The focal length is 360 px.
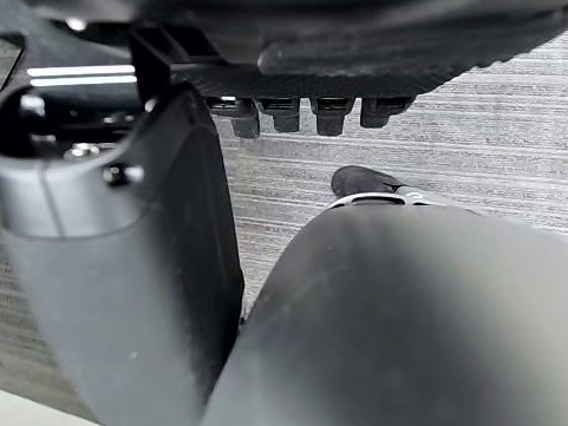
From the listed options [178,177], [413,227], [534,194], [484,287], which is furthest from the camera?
[534,194]

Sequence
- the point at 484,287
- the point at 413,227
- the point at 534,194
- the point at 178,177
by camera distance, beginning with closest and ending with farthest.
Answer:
the point at 178,177, the point at 484,287, the point at 413,227, the point at 534,194

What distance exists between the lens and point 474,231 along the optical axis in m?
0.111

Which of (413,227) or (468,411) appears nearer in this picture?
(468,411)

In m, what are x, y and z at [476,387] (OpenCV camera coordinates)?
(0.034, 0.031, 0.063)

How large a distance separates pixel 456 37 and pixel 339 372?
0.059 m

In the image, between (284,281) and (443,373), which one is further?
(284,281)

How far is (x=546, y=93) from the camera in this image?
562 millimetres

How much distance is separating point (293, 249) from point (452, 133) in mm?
591

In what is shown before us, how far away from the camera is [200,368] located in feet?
0.219

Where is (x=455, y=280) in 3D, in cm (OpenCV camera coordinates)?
(4.4, 1.7, 8.9)

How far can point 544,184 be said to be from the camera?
571 mm

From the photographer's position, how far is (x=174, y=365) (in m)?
0.064

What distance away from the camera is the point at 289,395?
0.206 ft

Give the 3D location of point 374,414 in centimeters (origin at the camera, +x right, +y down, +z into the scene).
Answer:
(1.5, 3.3, 5.8)

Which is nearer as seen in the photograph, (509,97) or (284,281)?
(284,281)

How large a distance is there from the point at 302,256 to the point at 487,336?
4.8 cm

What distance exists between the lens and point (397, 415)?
0.189ft

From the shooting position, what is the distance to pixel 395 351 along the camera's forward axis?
0.069 m

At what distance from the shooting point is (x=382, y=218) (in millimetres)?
114

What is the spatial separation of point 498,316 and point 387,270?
2.6 cm

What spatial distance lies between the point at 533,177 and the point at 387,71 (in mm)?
650

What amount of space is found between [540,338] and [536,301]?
0.014 m
